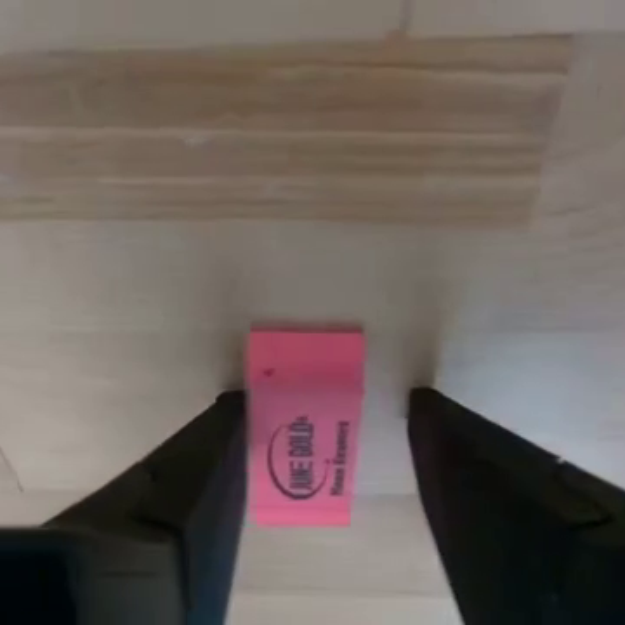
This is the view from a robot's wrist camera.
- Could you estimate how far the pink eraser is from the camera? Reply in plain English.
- It's roughly 9.8 centimetres from the lens.
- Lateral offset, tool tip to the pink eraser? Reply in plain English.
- Roughly 0.5 centimetres left.
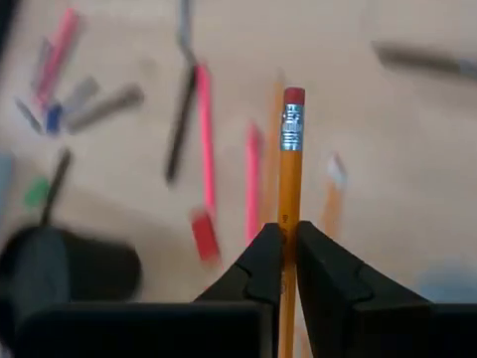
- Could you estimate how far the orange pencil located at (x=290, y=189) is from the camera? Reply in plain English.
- It's roughly 9.7 centimetres from the lens.
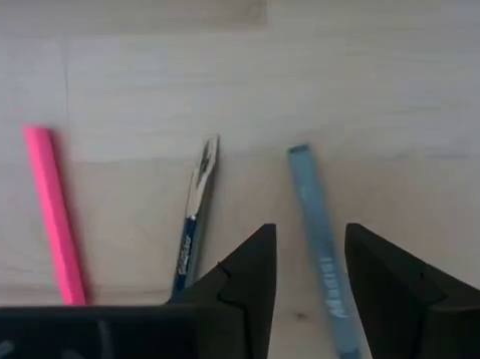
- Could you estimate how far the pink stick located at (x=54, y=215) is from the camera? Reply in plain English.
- It's roughly 11.8 centimetres from the lens.
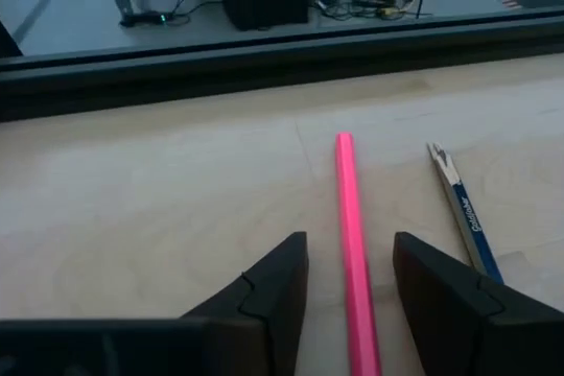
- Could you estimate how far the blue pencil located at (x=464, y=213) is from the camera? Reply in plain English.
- It's roughly 12.2 centimetres from the lens.
